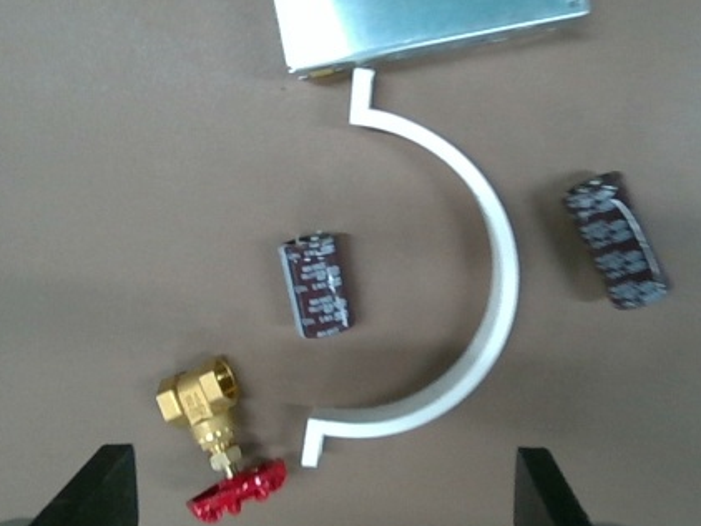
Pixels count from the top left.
the capacitor at (321, 287) z distance from camera	0.308 meters.
closer one (the valve at (215, 437), point (386, 32))	Point (386, 32).
point (19, 141) depth estimate	0.327 meters.
measured depth of point (62, 238)	0.336 meters.
lens-to-point (165, 395) distance	0.330 meters.
estimated 3D distance, the valve at (215, 437) to the capacitor at (321, 287)	0.095 meters.
depth of point (562, 428)	0.342 meters.
depth at point (590, 125)	0.310 meters.
